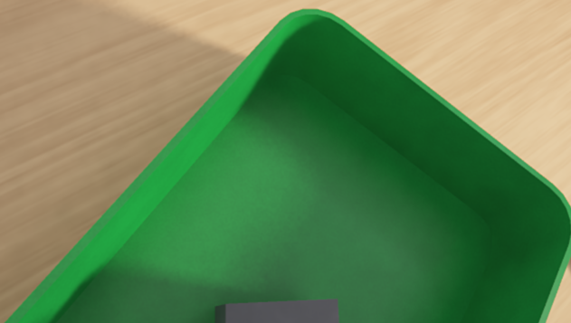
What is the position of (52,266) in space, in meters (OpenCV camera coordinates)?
(-0.078, 0.035, 0.164)

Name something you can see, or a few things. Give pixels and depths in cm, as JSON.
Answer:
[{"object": "tray", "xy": [308, 221], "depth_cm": 18.6}]

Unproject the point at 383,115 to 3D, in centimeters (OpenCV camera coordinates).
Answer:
(4.0, -1.9, 19.0)

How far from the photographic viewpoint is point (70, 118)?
0.592 feet

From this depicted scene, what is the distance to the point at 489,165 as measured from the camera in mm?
174

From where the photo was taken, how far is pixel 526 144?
0.226 m

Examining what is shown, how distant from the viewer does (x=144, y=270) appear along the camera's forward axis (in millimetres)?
167

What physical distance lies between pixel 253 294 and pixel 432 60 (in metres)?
0.140

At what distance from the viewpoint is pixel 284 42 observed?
0.574ft

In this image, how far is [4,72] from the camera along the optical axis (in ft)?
0.591

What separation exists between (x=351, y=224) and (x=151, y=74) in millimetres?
100

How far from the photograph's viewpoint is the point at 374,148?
0.202 metres

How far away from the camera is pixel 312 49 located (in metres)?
0.183
